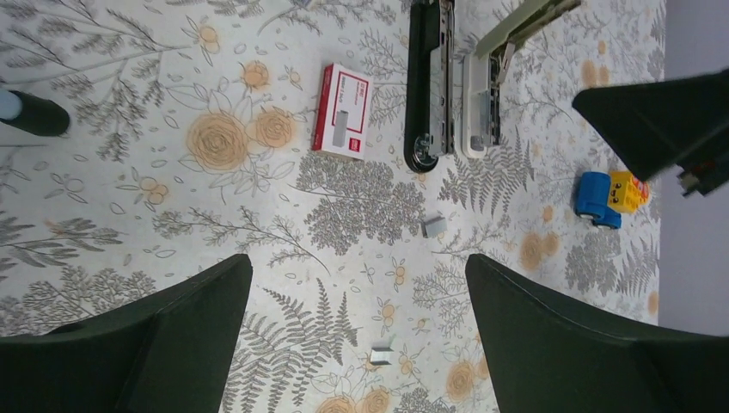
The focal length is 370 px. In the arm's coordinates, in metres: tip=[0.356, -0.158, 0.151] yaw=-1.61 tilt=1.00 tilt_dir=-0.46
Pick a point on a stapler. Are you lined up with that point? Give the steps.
Stapler: at (487, 62)
Spot straight below the gripper: (257, 236)
Error right in the image ≈ 0.207 m
Error up in the image ≈ 0.161 m
Image right, in the arm's axes = (cos(yaw), sin(yaw)) = (cos(-1.61), sin(-1.61)) = (-0.039, -0.999)
Image up, in the arm's axes = (-sin(yaw), cos(yaw)) = (0.999, -0.039)
Move = error right × image right + error up × image up = 0.207 × (-0.039, -0.999) + 0.161 × (0.999, -0.039) = (0.153, -0.213) m
Goal = tip + move = (0.356, -0.158) + (0.153, -0.213) = (0.509, -0.371) m
Length of the move = √(0.153² + (-0.213)²) = 0.262 m
Lined up (within 0.02 m)? 0.262 ≥ 0.02, so no
